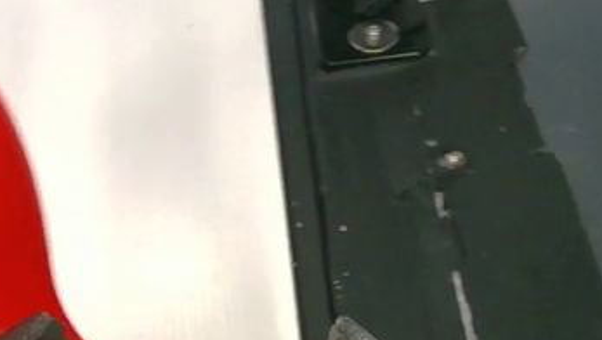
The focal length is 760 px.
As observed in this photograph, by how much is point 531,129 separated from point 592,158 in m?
0.037

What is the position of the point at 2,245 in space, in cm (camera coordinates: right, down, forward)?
(-6.6, 1.6, 15.8)

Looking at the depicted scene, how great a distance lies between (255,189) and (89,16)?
0.204 m

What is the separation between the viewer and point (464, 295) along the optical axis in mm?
390

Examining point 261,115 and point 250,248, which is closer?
point 250,248

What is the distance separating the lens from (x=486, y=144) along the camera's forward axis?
0.447 m

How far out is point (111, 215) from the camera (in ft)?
1.425

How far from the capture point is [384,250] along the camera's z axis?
0.409m

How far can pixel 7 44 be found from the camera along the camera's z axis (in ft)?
1.743

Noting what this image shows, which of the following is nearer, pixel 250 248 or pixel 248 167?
pixel 250 248

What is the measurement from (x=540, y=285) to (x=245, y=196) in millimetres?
166

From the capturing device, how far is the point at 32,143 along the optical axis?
47.3 cm

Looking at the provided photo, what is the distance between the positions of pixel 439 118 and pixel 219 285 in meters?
0.166

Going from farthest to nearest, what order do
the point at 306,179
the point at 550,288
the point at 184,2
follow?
the point at 184,2
the point at 306,179
the point at 550,288

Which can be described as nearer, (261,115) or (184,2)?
(261,115)

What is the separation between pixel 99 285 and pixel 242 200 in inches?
3.73

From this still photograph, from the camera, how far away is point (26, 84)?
0.505 m

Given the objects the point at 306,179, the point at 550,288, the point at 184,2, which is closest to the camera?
the point at 550,288

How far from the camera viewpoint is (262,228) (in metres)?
0.424

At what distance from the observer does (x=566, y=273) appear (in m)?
0.395

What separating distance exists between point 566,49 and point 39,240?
0.400 m

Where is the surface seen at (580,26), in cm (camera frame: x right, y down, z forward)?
(17.3, -8.8, 50.2)

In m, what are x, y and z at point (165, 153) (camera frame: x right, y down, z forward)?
(-0.084, -0.010, 0.461)
